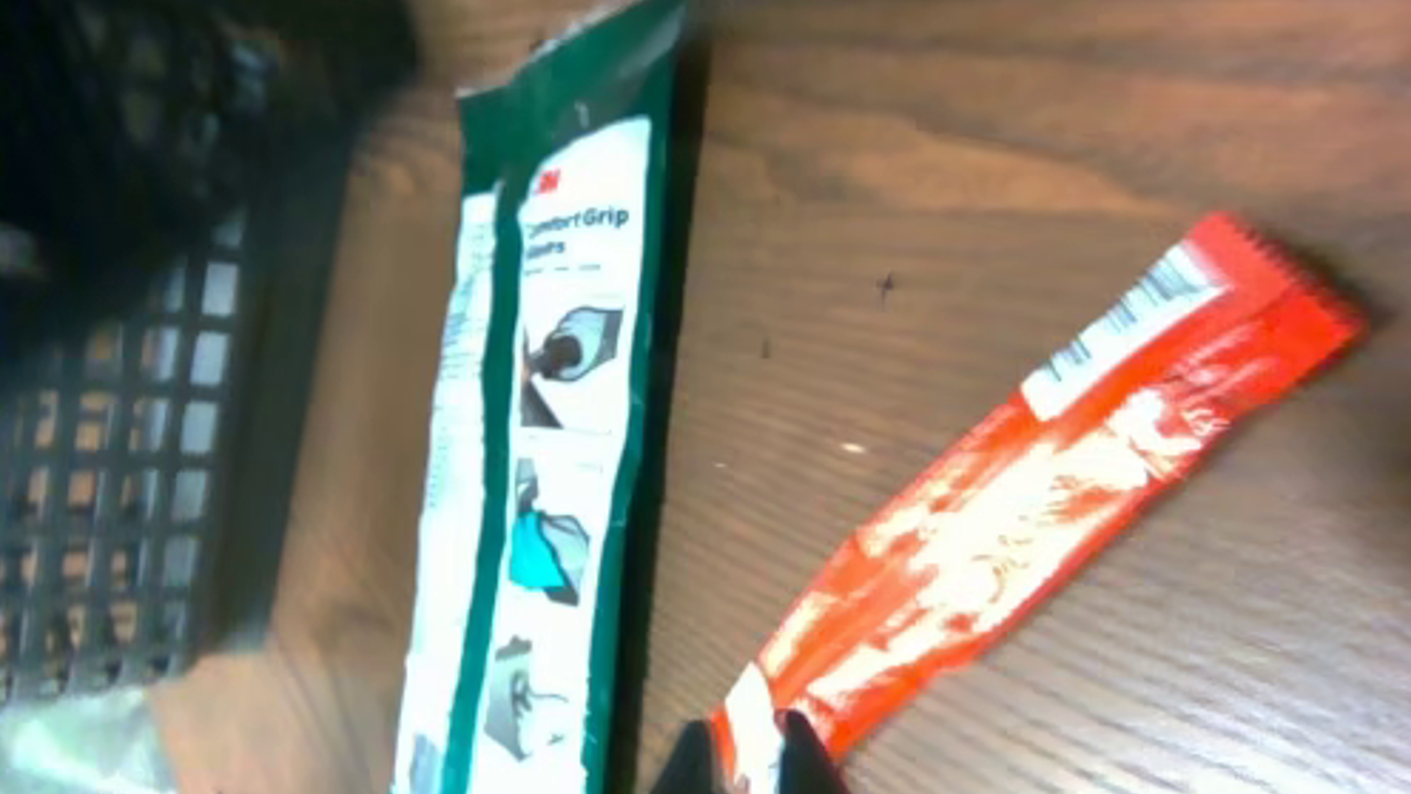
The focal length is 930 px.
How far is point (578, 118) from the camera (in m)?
0.276
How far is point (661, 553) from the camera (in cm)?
24.8
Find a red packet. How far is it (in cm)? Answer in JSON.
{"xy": [1218, 334], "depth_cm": 13.2}
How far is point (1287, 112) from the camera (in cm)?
13.8
